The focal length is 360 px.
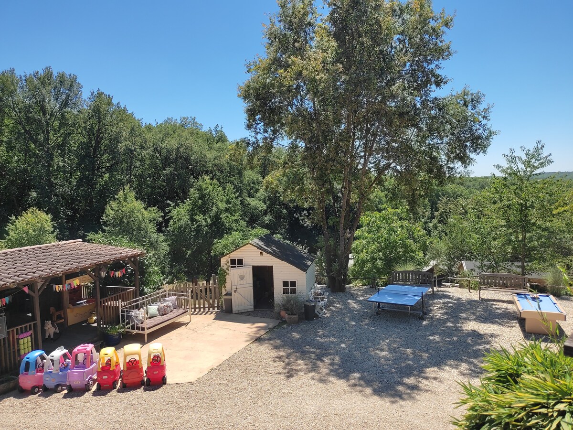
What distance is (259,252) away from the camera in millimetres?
13461

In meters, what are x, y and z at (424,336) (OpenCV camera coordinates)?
(4.20, 3.70, 10.82)

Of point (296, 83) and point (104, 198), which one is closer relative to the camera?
point (296, 83)

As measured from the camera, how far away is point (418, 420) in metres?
6.39

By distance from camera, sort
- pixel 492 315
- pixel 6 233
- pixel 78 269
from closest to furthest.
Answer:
1. pixel 78 269
2. pixel 492 315
3. pixel 6 233

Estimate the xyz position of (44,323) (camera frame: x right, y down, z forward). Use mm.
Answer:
(-7754, 3467, 11406)

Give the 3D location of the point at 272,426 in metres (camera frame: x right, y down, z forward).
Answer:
(-0.25, 3.78, 6.35)

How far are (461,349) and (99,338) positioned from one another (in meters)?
10.5

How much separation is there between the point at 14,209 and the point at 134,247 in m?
19.9

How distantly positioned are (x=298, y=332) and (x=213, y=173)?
71.7 ft

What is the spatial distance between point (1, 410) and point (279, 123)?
12.6 meters

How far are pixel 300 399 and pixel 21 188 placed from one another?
29564 millimetres

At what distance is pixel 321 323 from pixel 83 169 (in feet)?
80.1

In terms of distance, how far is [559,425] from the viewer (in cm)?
366

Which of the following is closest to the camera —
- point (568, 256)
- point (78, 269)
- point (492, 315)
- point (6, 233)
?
point (78, 269)

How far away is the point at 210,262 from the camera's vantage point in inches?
878

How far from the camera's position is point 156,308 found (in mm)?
11641

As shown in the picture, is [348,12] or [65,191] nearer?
[348,12]

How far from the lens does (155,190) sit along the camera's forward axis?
30875 millimetres

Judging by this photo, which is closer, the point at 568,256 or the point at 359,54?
the point at 359,54

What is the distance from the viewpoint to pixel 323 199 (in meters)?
16.4

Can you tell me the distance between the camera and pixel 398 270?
59.1 ft

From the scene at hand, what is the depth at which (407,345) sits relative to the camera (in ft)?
33.5
